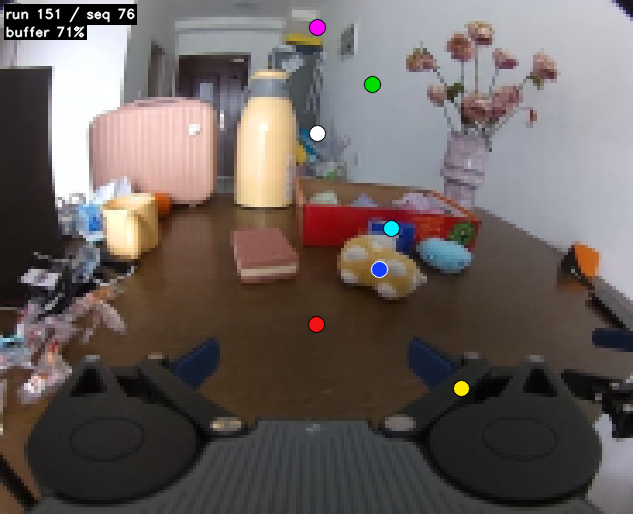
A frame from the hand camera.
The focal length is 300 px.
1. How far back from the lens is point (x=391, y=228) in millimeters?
441 mm
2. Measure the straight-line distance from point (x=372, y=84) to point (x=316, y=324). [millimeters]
1950 mm
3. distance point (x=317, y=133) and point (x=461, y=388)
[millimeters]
3347 mm
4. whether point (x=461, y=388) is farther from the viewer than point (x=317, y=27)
no
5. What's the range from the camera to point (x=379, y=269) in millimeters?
331 mm
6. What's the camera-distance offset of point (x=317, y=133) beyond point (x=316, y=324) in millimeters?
2775 mm
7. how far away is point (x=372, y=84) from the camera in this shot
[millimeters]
1718 mm
